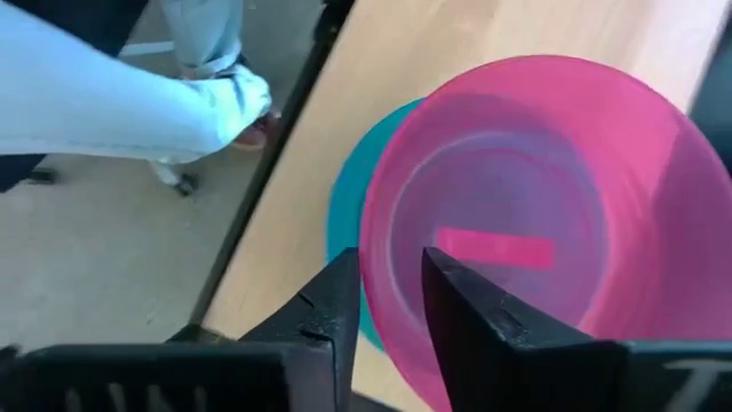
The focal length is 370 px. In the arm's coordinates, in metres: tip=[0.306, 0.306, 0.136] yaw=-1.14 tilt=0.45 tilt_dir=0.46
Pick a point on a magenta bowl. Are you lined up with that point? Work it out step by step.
Magenta bowl: pixel (538, 229)
Spot straight below the gripper: (394, 264)
Offset right in the picture ≈ 0.055 m
Offset up in the picture ≈ 0.012 m
Picture right, in the arm's axes = (cos(yaw), sin(yaw)) = (cos(-1.14), sin(-1.14)) = (0.418, -0.909)
Picture up, in the arm's axes = (-sin(yaw), cos(yaw)) = (0.909, 0.418)
Move = offset right × picture right + offset up × picture up = 0.055 × (0.418, -0.909) + 0.012 × (0.909, 0.418) = (0.034, -0.045) m
Goal = tip + move = (0.306, 0.306) + (0.034, -0.045) = (0.340, 0.261) m
Length of the move = √(0.034² + (-0.045)²) = 0.056 m
Lined up (within 0.02 m)? 0.056 ≥ 0.02, so no
